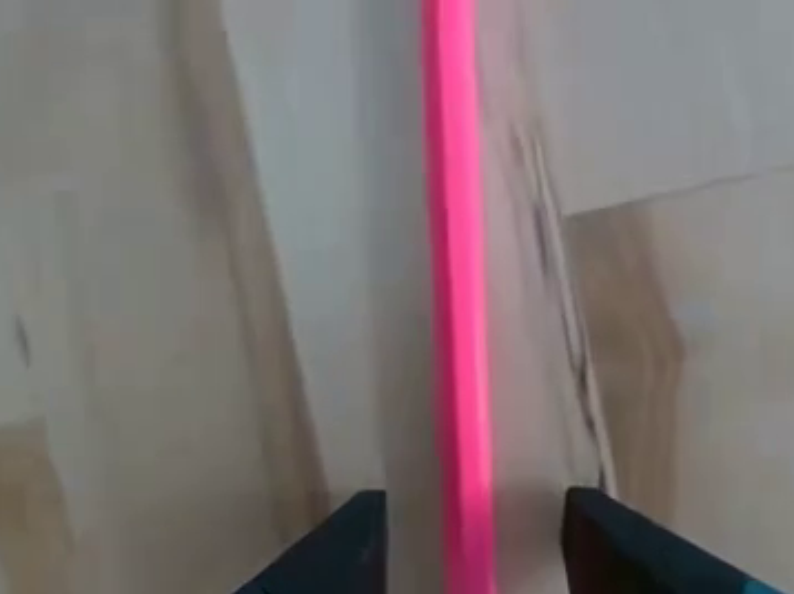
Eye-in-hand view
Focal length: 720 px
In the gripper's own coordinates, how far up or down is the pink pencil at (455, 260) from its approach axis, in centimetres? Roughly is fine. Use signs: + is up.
4

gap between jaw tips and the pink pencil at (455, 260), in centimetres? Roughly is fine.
4

